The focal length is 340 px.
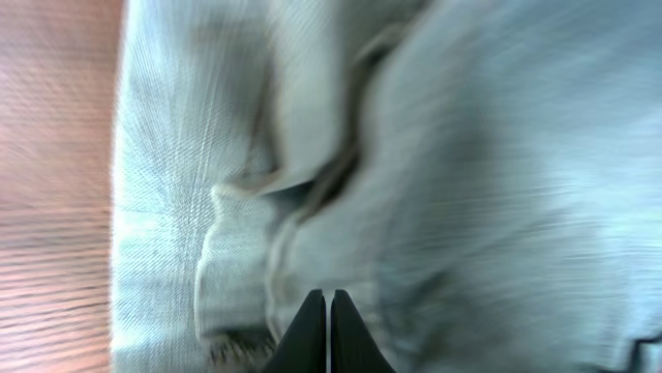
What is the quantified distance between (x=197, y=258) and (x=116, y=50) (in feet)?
0.217

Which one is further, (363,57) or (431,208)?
(431,208)

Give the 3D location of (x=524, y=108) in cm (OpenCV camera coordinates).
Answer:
(8.0, -3.3, 13.8)

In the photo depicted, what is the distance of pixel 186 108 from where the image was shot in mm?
100

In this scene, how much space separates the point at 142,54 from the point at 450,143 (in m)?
0.109

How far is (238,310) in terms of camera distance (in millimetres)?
119

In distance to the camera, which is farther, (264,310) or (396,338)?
(396,338)

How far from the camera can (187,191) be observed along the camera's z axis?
106 millimetres

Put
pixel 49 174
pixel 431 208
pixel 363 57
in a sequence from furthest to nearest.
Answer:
pixel 431 208, pixel 363 57, pixel 49 174

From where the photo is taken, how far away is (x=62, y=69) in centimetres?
8.8

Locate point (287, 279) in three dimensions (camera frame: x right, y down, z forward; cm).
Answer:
(-1.6, 3.3, 12.2)

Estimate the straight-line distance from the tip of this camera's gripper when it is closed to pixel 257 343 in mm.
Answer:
44

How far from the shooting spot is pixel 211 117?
0.337ft

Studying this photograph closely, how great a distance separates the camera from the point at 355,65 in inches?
4.49

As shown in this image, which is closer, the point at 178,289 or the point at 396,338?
the point at 178,289

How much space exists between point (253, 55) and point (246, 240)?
2.36 inches

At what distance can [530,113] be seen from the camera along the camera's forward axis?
14.0 centimetres

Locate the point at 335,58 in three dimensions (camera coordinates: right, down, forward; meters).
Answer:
(0.001, -0.043, 0.111)

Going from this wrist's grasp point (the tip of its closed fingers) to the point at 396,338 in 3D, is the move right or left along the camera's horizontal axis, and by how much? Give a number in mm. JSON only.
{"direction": "right", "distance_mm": 30}

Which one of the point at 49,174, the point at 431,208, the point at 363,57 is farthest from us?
the point at 431,208

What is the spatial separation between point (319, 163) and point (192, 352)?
0.080 meters

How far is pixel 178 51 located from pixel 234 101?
20mm

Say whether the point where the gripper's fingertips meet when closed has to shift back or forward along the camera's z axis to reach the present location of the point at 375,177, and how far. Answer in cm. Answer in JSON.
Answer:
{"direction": "forward", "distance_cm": 3.0}

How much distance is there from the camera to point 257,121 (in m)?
0.108

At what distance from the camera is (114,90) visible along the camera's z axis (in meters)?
0.093

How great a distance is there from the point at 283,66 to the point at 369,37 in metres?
0.031

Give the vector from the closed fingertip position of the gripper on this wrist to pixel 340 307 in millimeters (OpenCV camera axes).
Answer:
(3, -5, -15)
